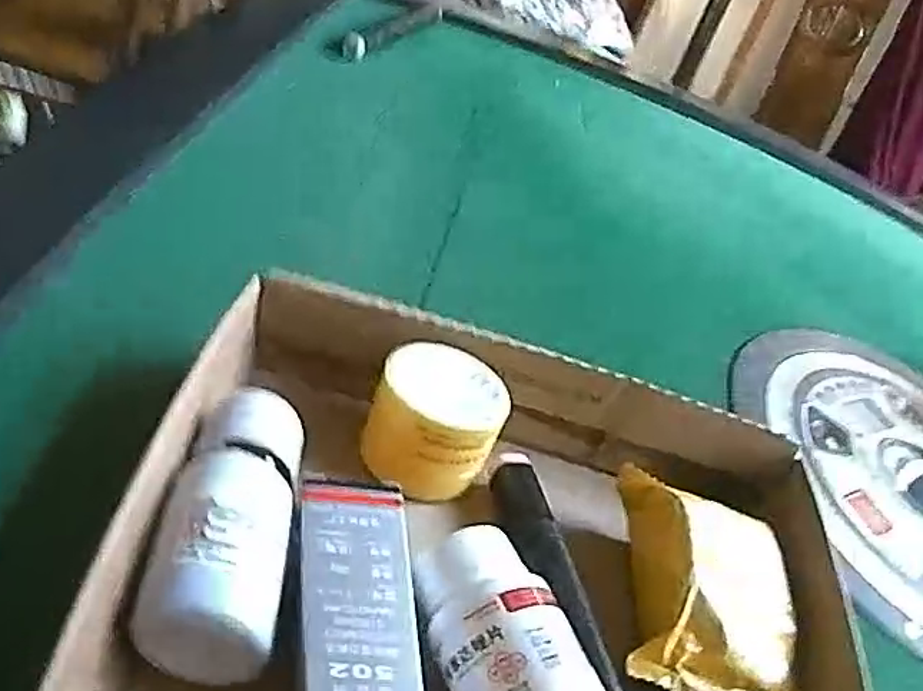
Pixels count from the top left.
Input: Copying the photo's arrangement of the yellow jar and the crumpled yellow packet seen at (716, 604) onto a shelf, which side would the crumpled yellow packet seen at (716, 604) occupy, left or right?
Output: Right
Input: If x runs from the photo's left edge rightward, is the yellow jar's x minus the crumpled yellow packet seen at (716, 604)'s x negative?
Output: Yes
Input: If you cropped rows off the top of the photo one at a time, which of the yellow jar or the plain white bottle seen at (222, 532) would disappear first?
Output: The yellow jar
